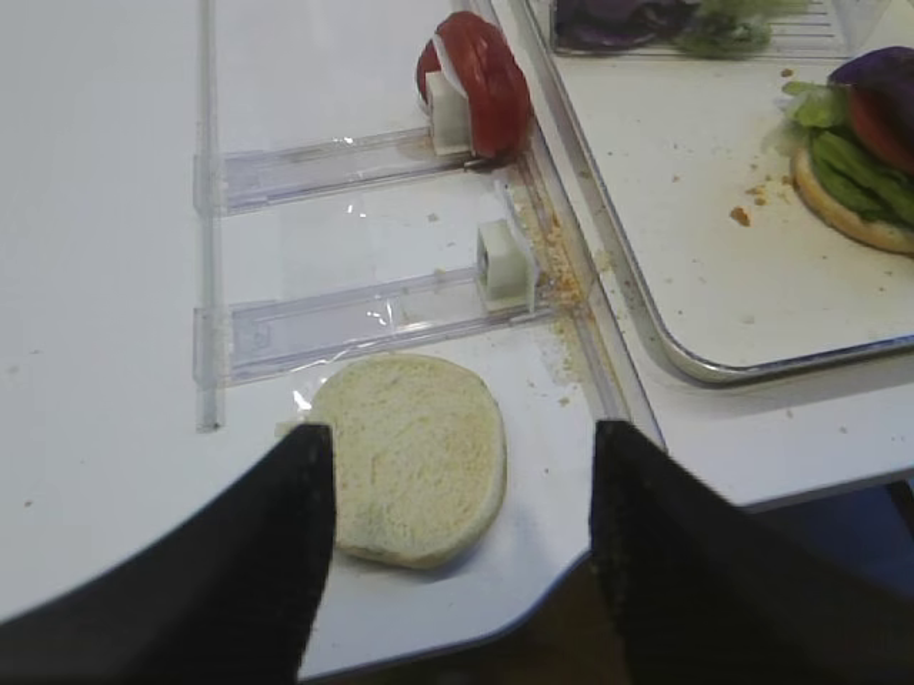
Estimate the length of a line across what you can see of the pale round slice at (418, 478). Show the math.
Real span ≈ 8.8 cm
Edges: (390, 354), (438, 565)
Span in the image = √((438 − 390)² + (565 − 354)²) = 216 px
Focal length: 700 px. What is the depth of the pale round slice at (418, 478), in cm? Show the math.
Distance = focal length × real span ÷ span in the image = 700 × 8.8 ÷ 216 = 28.5 cm
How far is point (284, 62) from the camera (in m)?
0.436
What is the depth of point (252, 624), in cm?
7.7
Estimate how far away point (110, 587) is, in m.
0.070
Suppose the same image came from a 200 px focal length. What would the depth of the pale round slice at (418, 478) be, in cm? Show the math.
Distance = focal length × real span ÷ span in the image = 200 × 8.8 ÷ 216 = 8.1 cm
